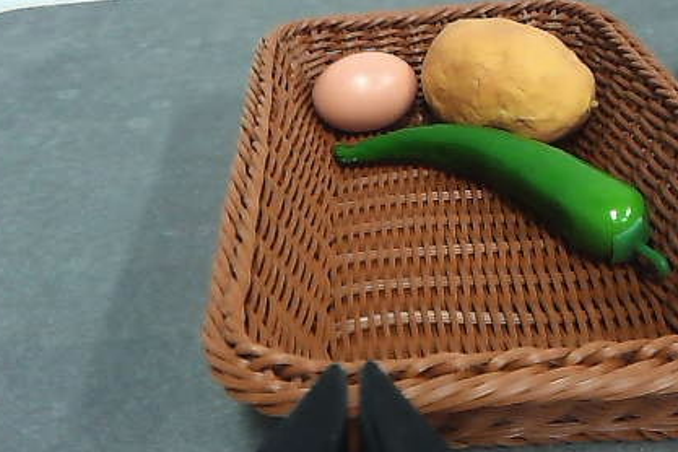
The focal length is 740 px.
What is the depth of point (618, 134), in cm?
35.0
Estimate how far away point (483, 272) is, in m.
0.31
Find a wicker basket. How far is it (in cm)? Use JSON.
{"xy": [262, 306], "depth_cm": 24.0}
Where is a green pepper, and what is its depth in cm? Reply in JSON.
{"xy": [521, 179], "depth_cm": 32.6}
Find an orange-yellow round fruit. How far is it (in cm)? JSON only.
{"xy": [508, 78], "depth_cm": 36.1}
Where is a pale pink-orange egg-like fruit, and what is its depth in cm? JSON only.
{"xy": [366, 90], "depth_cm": 39.6}
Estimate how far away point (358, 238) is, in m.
0.34
